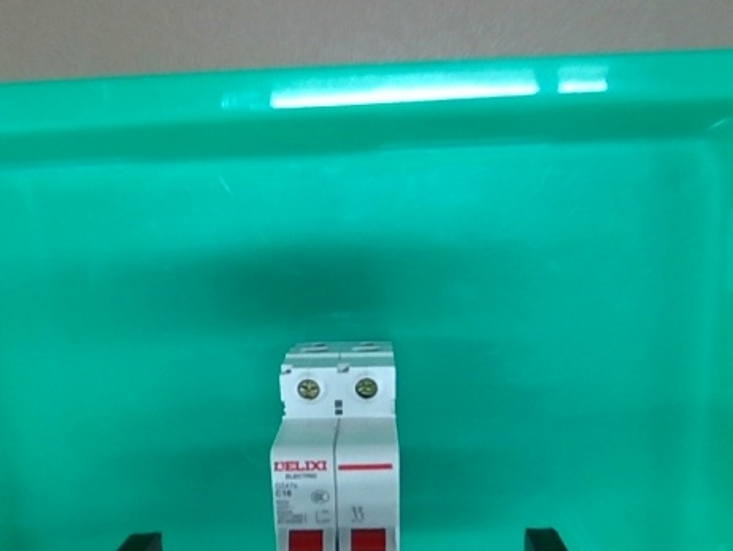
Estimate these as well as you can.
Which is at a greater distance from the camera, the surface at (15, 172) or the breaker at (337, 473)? the surface at (15, 172)
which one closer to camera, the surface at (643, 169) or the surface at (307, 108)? the surface at (307, 108)
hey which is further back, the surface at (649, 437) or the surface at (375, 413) the surface at (649, 437)
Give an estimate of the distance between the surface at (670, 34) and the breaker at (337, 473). around 7.2 inches
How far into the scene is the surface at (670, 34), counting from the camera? around 8.4 inches
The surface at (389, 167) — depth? around 8.6 inches
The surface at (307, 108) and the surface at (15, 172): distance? around 4.4 inches
